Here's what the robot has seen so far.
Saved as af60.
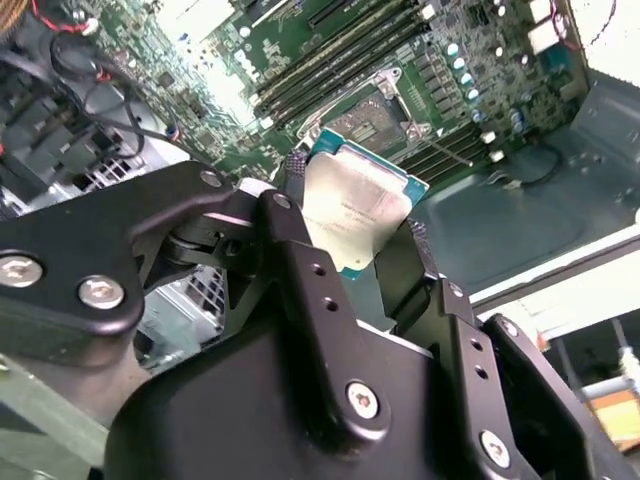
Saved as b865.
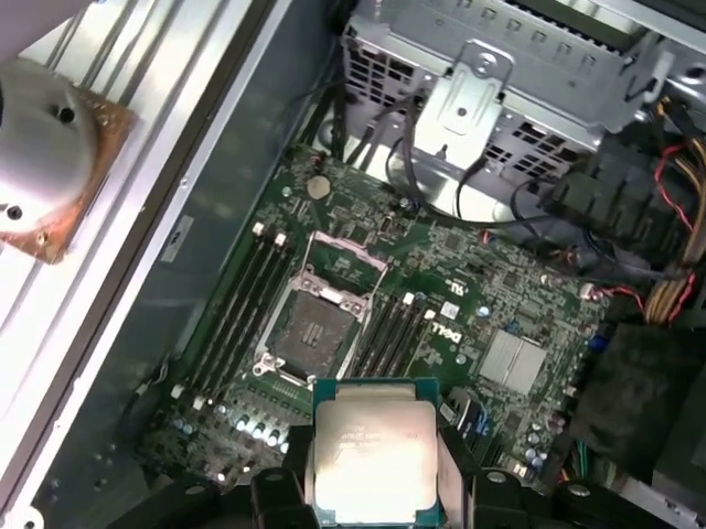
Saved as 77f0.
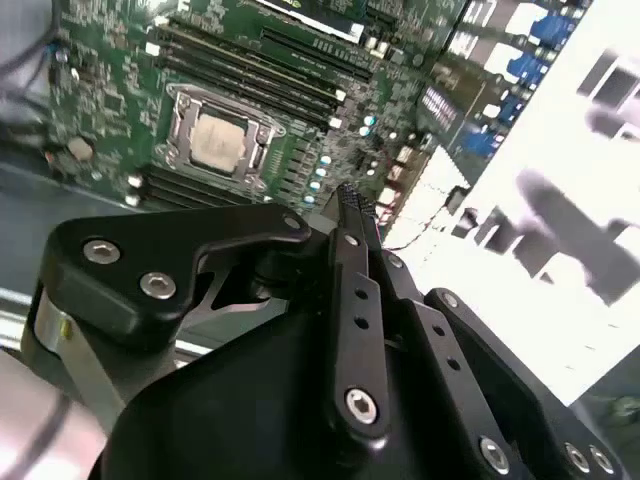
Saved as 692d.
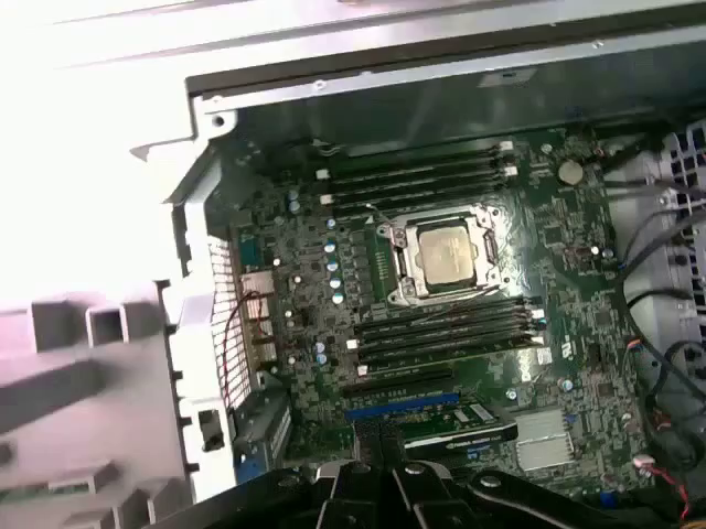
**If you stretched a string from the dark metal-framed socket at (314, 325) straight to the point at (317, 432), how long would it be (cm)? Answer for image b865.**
21.6

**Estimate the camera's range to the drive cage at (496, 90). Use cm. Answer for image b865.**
29.7

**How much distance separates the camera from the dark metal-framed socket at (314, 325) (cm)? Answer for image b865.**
36.7

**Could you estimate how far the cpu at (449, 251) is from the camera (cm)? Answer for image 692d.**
35.3

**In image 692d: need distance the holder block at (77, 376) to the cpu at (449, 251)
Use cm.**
30.9

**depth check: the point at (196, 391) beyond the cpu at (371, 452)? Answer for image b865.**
yes

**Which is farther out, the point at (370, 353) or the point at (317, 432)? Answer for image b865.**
point at (370, 353)

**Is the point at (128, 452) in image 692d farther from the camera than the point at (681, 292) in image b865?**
yes

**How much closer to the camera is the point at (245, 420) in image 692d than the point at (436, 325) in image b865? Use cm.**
10.8

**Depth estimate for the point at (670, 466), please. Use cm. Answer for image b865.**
24.4

